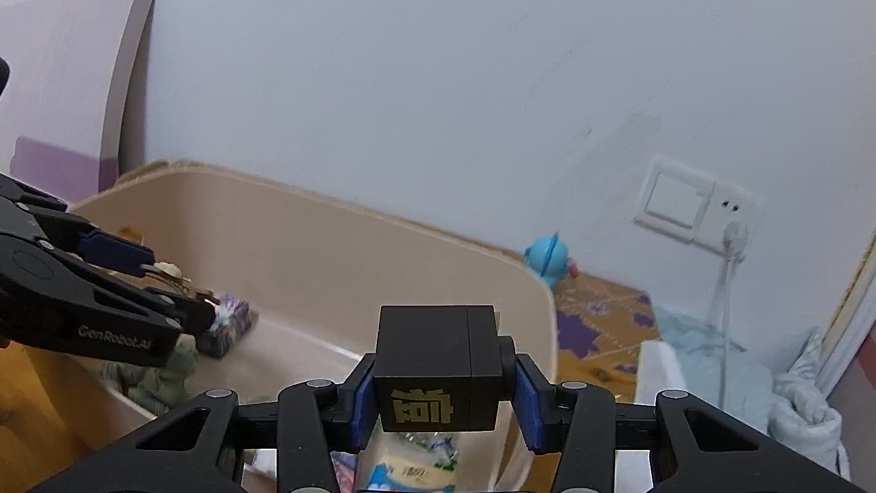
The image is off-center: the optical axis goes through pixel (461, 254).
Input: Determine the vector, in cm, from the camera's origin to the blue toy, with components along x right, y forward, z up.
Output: (10.3, 48.5, 0.4)
